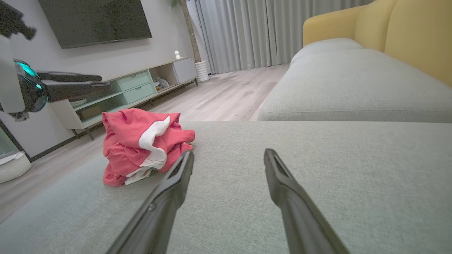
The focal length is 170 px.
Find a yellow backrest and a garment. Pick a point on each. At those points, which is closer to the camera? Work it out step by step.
Yellow backrest: at (405, 35), depth ≈ 81.4 cm
Garment: at (141, 145), depth ≈ 25.3 cm
Comparison: 25.3 < 81.4
Answer: garment
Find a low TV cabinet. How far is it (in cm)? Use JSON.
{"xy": [134, 88], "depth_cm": 208.7}
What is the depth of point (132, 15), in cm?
223.2
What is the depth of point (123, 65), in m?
2.27
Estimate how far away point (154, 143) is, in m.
0.30
